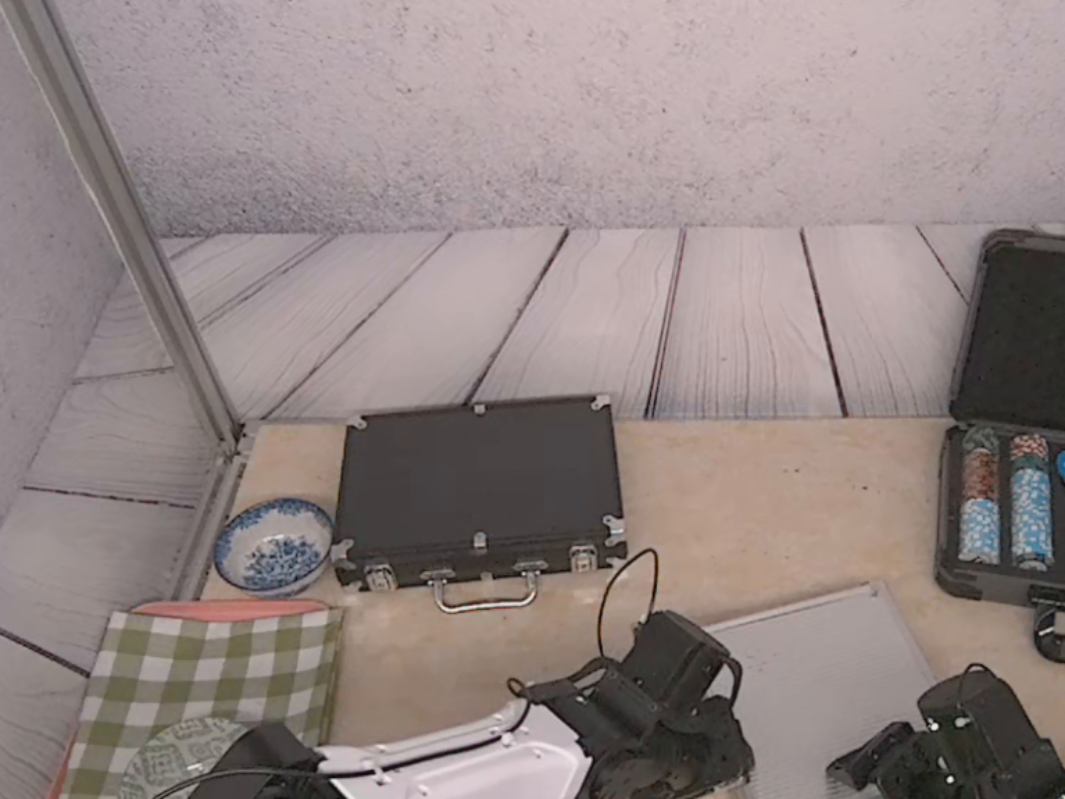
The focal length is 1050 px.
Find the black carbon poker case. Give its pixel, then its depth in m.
(485, 499), 1.087 m
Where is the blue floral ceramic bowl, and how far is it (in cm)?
(277, 546), 110.4 cm
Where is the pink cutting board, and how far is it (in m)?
(197, 605), 1.074 m
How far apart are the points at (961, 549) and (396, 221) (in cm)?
66.1
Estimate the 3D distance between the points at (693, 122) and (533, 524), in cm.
41.9
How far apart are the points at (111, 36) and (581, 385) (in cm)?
56.5
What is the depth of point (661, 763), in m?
0.748
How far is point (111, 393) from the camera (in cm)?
103.2
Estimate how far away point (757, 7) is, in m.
0.916
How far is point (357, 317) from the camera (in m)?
1.155
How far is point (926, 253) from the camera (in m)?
1.110
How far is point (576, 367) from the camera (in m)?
1.211
